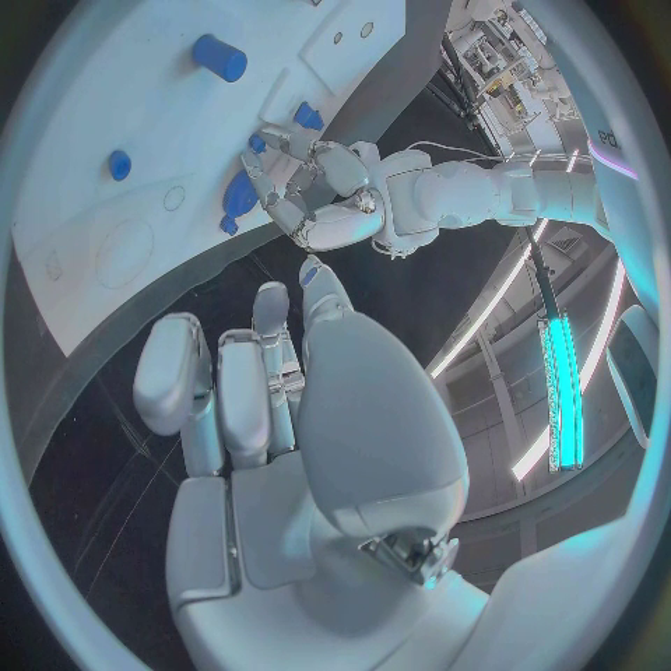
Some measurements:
> Depth to the surface at <192, 164>, please.
about 12.1 cm
> Along the viewing direction, how far away is the surface at <448, 292>?
about 93.5 cm
> How far is the surface at <192, 164> to the surface at <448, 292>?
about 114.5 cm
> Find the distance between the surface at <364, 274> and the camera.
about 93.0 cm
> the depth at the surface at <215, 197>?
about 18.4 cm
> Depth estimate for the surface at <362, 270>, please.
about 92.3 cm
> Looking at this photo, what's the depth of the surface at <197, 245>?
about 21.3 cm
